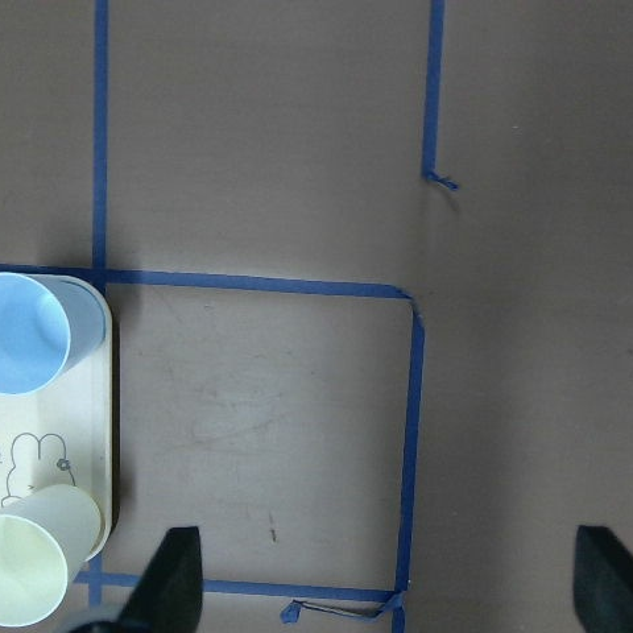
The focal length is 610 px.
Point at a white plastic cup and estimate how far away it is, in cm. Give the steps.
Location: (16, 561)
Opposite edges: (6, 508), (55, 610)
Apparent size = sqrt((55 - 6)**2 + (610 - 508)**2) = 113 px
Actual size ~ 7.8 cm
Distance = focal length * actual size / apparent size = 610 * 7.8 / 113 = 42.1 cm
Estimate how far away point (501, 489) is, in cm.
46.5
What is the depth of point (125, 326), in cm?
45.0
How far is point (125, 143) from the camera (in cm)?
43.5
